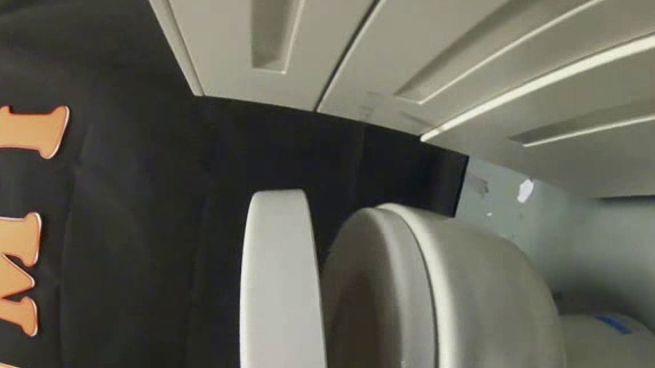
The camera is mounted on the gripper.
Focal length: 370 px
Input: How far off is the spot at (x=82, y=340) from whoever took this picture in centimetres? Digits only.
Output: 81.4
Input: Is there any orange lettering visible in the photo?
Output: Yes, at the left edge
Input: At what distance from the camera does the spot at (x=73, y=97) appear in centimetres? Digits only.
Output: 86.6
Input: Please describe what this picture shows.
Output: The picture shows pale grooved panels and rounded off-white objects in front of a black fabric backdrop, with orange letters at the left edge.
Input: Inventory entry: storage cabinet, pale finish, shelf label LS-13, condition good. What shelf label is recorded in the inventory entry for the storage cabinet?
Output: The recorded shelf label is LS-13.
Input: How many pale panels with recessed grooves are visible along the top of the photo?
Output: Three panels
